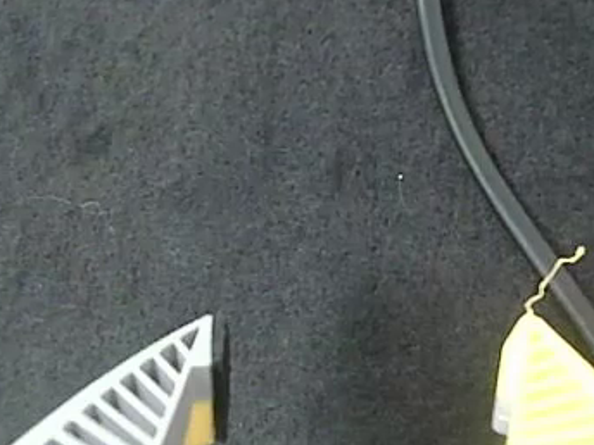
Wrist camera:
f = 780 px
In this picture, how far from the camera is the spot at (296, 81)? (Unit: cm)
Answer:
That's 17.1 cm.
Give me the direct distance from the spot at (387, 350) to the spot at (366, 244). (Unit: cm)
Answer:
Roughly 2.2 cm in a straight line.
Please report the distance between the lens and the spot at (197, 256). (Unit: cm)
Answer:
It's about 16.7 cm away.
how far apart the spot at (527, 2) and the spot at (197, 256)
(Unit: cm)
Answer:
Roughly 8.7 cm in a straight line.
